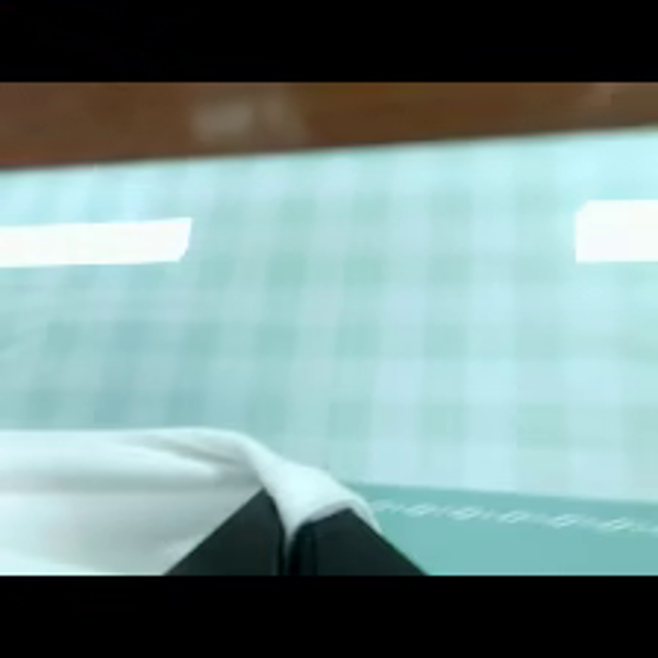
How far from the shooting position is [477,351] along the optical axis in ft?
1.985

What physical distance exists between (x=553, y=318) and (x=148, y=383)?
0.384 meters

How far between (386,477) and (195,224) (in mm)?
357

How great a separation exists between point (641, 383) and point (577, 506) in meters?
0.120

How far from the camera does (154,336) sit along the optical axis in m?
0.685

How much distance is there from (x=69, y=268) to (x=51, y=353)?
0.346ft

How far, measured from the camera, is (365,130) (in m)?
0.728

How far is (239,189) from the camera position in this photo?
74.7cm

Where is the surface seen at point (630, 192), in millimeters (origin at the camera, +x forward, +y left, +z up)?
(631, -321, 162)

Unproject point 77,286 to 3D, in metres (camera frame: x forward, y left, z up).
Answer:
(0.733, 0.226, 0.086)

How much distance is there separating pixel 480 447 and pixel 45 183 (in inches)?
23.41

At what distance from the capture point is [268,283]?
0.690 metres

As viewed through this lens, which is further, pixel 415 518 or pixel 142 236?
pixel 142 236

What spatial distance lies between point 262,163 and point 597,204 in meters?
0.348

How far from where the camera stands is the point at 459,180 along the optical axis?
0.684m

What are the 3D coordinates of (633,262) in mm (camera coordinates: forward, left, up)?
(602, -309, 92)

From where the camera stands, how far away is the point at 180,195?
0.764 metres

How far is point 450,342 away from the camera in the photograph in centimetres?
61.5

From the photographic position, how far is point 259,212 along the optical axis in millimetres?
729
